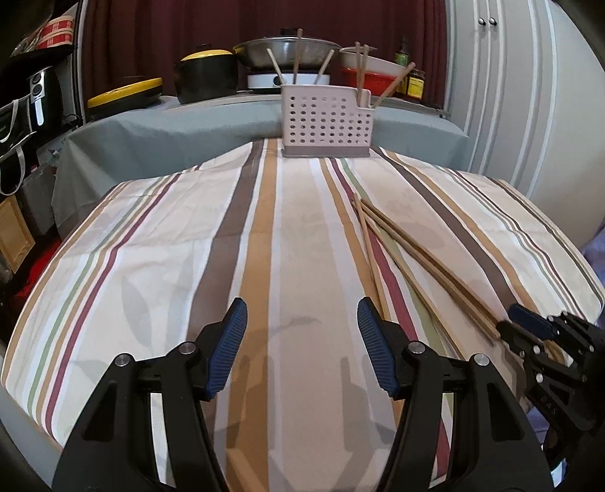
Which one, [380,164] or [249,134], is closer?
[380,164]

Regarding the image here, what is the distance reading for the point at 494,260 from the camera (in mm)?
218

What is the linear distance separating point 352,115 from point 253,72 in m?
0.365

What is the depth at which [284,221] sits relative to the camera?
0.875 feet

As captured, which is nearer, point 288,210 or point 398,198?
point 288,210

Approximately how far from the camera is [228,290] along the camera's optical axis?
0.186 metres

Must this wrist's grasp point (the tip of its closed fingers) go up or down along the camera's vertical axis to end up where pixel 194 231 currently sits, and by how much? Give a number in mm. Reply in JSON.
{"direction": "up", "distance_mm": 50}

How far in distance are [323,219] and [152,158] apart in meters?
0.536

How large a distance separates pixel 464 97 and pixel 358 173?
35.17 inches

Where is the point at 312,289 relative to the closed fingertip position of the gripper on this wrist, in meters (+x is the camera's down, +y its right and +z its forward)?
(0.002, 0.008, 0.060)

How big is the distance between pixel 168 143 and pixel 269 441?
0.636 metres

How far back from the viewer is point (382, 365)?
0.077 m

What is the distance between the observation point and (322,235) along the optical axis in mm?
246

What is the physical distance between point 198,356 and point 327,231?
0.201 m

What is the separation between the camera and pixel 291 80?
0.507 m

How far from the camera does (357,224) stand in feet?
0.870

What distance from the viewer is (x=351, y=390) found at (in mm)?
126

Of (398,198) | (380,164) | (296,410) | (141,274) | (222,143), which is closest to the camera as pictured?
(296,410)

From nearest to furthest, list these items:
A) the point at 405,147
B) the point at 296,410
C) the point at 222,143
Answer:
the point at 296,410 → the point at 222,143 → the point at 405,147

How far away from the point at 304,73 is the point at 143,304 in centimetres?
63.1

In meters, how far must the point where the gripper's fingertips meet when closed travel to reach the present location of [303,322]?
0.042

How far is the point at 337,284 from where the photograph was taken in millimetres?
195

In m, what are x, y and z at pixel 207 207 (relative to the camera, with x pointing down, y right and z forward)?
(-0.050, -0.129, 0.292)

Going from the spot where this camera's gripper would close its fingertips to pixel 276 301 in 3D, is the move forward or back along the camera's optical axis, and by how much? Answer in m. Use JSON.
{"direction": "forward", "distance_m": 0.049}

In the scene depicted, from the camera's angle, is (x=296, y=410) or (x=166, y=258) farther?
(x=166, y=258)

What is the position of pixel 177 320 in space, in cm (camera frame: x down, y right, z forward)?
(6.0, -10.0, 15.9)

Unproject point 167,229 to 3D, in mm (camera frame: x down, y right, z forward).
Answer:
(-18, -166, 250)
